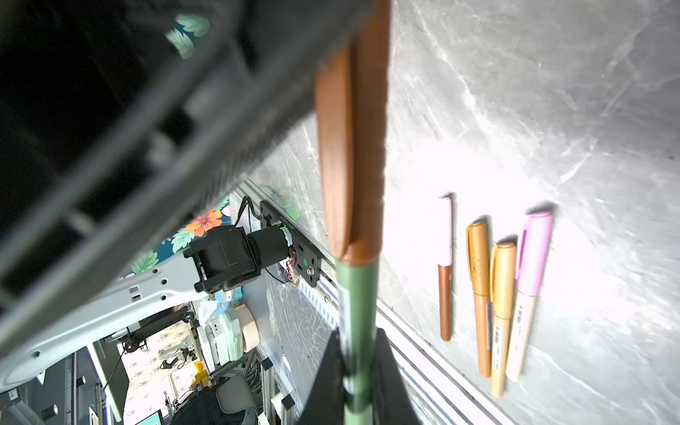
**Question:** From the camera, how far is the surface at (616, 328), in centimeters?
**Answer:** 15.1 centimeters.

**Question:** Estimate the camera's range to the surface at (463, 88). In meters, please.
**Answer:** 0.183 meters.

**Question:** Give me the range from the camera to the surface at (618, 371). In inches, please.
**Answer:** 6.1 inches.

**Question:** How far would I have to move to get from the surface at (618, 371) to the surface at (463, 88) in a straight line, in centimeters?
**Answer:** 20.9 centimeters.

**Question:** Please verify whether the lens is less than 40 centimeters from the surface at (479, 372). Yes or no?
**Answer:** Yes.

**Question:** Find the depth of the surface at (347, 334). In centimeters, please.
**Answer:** 6.8 centimeters.

